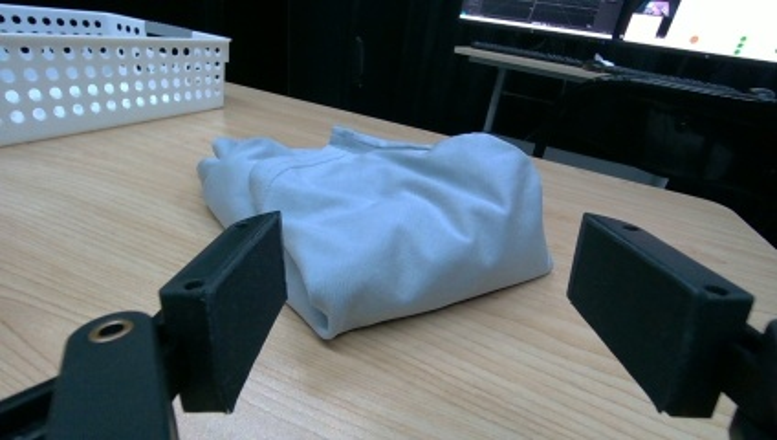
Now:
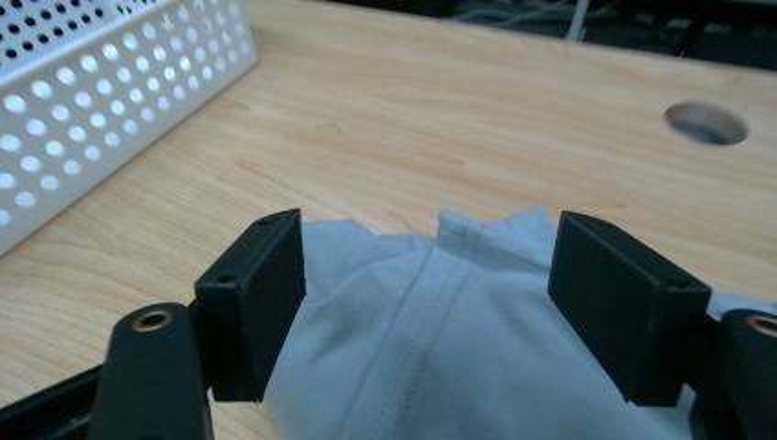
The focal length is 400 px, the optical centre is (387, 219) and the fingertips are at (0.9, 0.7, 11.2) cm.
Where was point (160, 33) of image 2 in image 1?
[155, 57]
